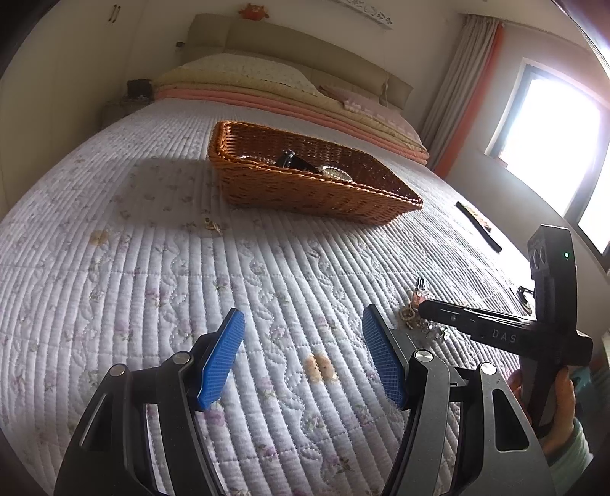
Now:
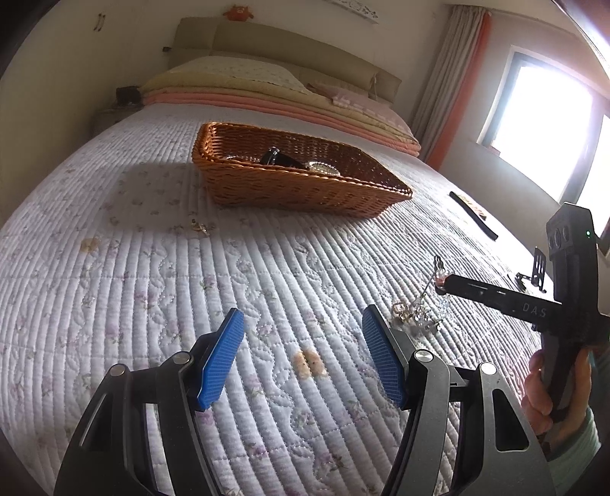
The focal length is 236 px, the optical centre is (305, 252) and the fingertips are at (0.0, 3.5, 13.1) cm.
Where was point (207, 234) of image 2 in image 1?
[220, 233]
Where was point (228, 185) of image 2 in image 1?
[243, 186]
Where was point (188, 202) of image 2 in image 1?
[200, 200]
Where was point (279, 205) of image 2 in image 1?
[293, 209]
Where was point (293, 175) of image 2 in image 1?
[310, 180]
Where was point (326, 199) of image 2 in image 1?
[339, 205]
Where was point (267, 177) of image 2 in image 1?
[283, 180]
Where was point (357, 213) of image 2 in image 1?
[367, 220]
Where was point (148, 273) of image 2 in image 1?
[159, 270]
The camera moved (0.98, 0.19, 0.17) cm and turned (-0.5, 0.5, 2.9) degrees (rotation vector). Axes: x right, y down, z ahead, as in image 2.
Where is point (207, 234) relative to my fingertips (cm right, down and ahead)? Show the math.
In image 1: (220, 233)
Lens distortion: too large to triangulate
Estimated depth ≈ 20.5 cm
Right of the camera ≈ -9.1 cm
Down from the camera ≈ -1.7 cm
From the fingertips = (right, down, depth) − fingertips = (-9.1, -1.7, 20.5) − (0.0, 3.5, 13.1) = (-9.1, -5.2, 7.4) cm
If I closed now, would that point be between the fingertips? no
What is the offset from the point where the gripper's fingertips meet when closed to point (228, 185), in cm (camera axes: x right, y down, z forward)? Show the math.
In image 1: (243, 186)
Lens distortion: small
With the camera's turn undone = (243, 186) rotated by (0.5, -0.5, -2.9) degrees = (237, 187)
Disparity in x = 237 − 228 = 9 px, too small to triangulate
Estimated depth ≈ 21.8 cm
Right of the camera ≈ -7.6 cm
Down from the camera ≈ -6.7 cm
From the fingertips = (right, down, depth) − fingertips = (-7.6, -6.7, 21.8) − (0.0, 3.5, 13.1) = (-7.6, -10.2, 8.7) cm
If I closed now, would that point be between the fingertips? no
